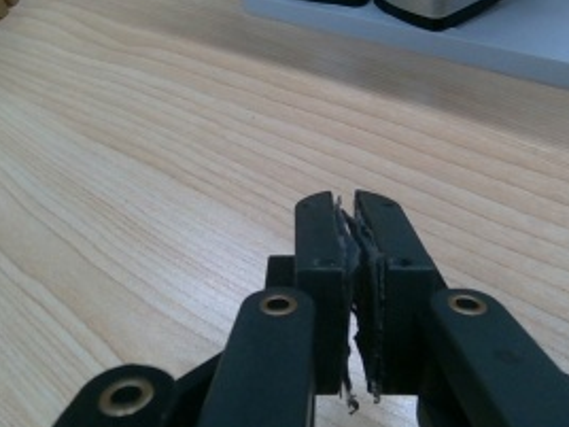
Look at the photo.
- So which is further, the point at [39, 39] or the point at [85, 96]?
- The more distant is the point at [39, 39].
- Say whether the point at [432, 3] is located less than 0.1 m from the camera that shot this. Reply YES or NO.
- NO
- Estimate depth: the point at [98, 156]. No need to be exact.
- 0.22 m, roughly.
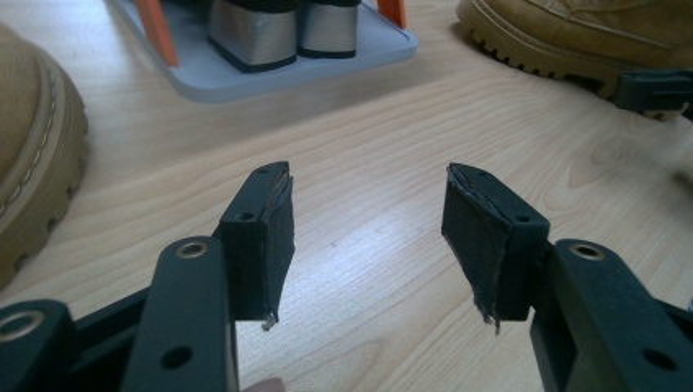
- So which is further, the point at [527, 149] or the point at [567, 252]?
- The more distant is the point at [527, 149].
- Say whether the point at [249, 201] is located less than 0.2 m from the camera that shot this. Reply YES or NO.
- YES
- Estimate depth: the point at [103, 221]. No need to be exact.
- 0.17 m, roughly.
